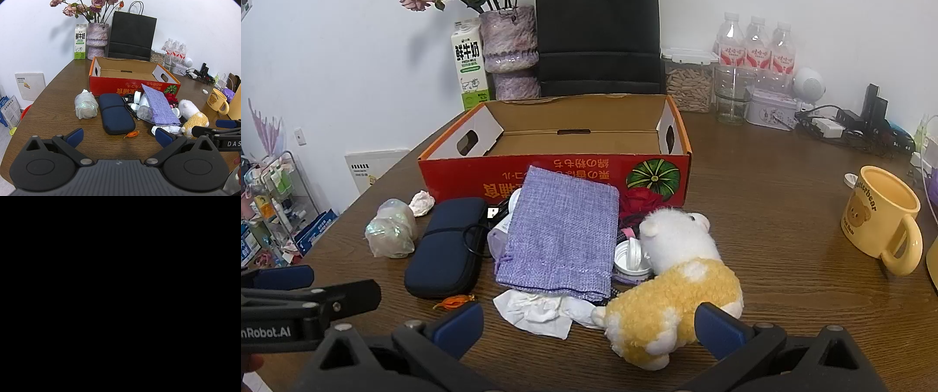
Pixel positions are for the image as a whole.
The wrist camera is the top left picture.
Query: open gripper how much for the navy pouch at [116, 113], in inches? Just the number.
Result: 2.7
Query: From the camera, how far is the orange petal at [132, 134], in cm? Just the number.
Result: 24.9
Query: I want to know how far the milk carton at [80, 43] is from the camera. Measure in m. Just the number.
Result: 0.609
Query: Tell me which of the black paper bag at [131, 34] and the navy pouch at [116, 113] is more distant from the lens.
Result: black paper bag
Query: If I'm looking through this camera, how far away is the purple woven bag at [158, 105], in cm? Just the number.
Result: 28.4
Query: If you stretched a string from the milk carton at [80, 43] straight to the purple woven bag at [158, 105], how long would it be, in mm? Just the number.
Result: 599
